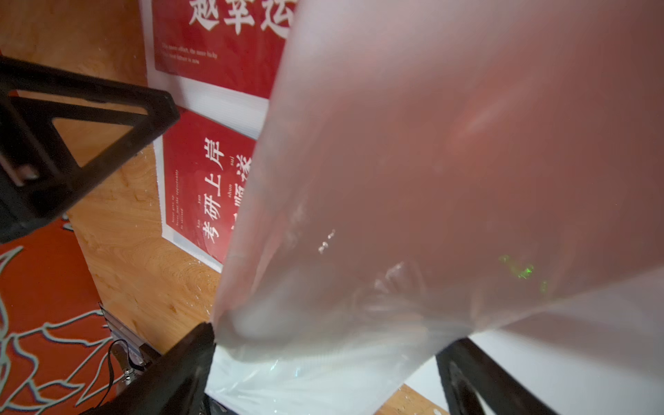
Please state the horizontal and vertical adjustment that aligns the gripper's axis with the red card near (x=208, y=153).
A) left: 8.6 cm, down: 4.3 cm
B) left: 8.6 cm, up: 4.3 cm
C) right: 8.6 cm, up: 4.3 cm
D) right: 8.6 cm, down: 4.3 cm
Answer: B
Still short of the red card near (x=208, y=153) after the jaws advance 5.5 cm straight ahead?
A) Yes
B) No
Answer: A
